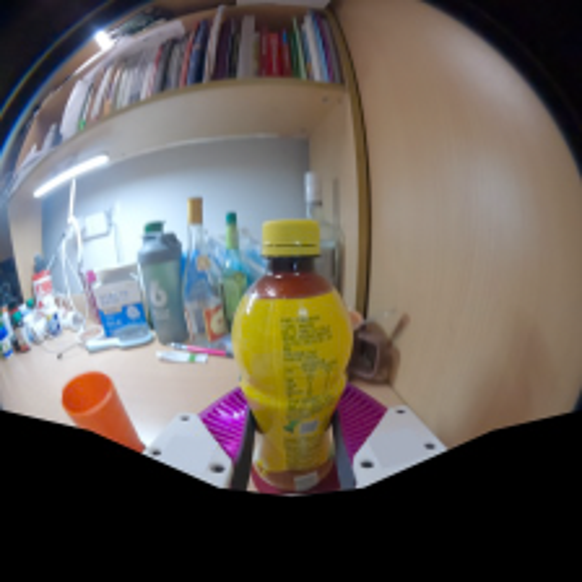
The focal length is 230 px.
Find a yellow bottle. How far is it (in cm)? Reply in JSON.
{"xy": [292, 331], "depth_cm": 8.1}
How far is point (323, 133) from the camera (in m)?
0.390
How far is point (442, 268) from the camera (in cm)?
19.1
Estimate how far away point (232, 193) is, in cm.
62.0
